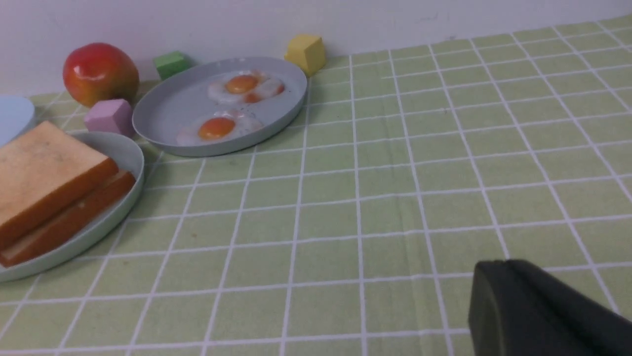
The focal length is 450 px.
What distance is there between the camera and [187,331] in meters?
0.283

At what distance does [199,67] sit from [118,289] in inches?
12.28

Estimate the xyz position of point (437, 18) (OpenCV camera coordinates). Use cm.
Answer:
(13.2, -19.8, 53.0)

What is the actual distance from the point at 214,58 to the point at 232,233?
305 mm

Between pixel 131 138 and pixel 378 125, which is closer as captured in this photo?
pixel 378 125

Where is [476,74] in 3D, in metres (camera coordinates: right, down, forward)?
(0.159, -0.118, 0.475)

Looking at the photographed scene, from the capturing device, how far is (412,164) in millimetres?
378

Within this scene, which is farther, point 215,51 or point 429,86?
point 215,51

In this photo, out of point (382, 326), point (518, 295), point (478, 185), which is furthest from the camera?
point (478, 185)

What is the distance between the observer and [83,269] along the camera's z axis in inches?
13.28

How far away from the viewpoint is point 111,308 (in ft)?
1.002

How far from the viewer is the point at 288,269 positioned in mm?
310

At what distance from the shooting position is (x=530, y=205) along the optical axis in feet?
1.062

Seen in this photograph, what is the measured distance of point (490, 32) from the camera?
1.773 ft

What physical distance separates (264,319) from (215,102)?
0.977 feet

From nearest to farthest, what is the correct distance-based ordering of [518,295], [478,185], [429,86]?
[518,295], [478,185], [429,86]

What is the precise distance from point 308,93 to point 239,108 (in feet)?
0.255

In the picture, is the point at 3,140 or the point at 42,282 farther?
the point at 3,140

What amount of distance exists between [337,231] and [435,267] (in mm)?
76

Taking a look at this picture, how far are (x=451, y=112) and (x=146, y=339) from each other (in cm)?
32.0

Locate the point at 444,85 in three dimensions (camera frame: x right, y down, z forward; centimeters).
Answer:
(12.4, -10.5, 46.8)

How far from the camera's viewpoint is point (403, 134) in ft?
1.355

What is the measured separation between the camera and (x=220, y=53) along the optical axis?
56.3cm
